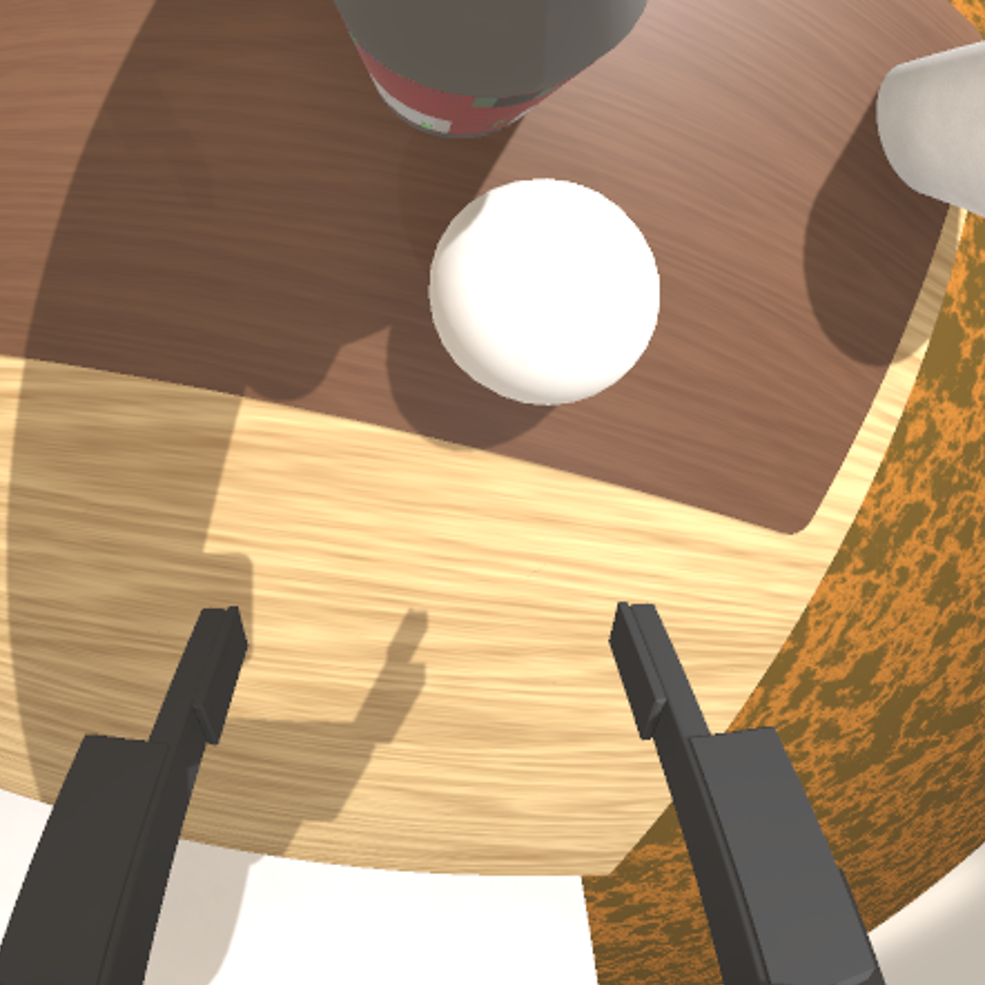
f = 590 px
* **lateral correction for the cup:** 0.18 metres to the right
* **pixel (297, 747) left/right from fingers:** 0.08 metres to the left
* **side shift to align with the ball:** 0.03 metres to the right
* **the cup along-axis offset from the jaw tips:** 0.07 metres
